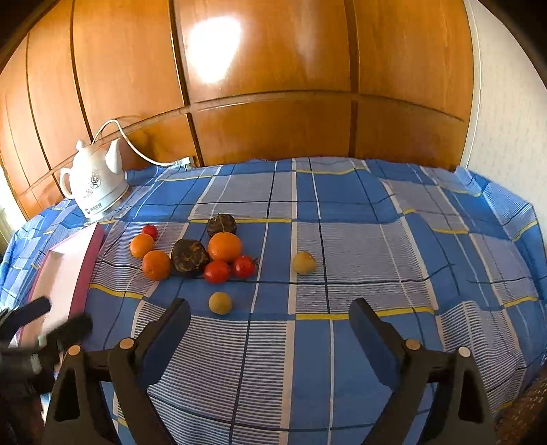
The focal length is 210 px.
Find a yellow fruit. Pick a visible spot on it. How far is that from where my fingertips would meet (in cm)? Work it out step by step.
Where the fingertips would meet: at (271, 296), depth ≈ 12.9 cm
Yellow fruit: at (220, 302), depth ≈ 20.2 cm
Forward = object depth − fingertip depth = 20.2 − 12.9 = 7.3 cm
Right of the fingertips ≈ -5.1 cm
Down from the fingertips ≈ 2.8 cm
Distance = √(forward² + right² + down²) = √(7.3² + (-5.1)² + 2.8²) = 9.3 cm
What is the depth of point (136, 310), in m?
0.209
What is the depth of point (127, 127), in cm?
43.5
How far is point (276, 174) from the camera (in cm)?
41.7
